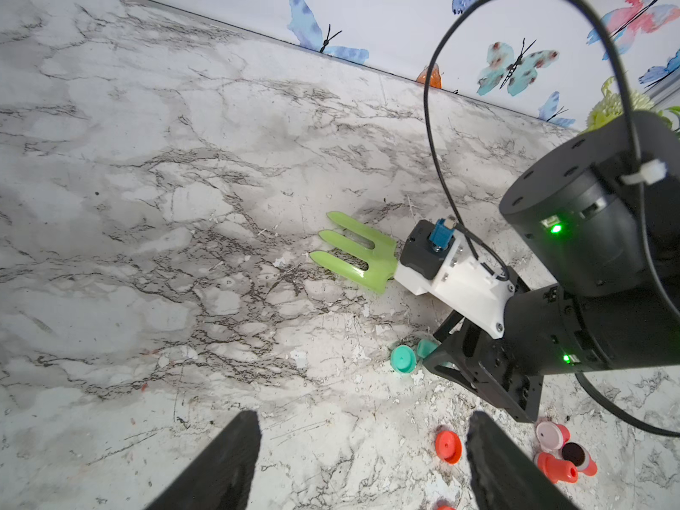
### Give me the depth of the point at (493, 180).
0.457 m

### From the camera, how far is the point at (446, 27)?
0.445 m

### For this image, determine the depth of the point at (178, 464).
0.215 m

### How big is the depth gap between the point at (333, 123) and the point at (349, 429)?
0.130 m

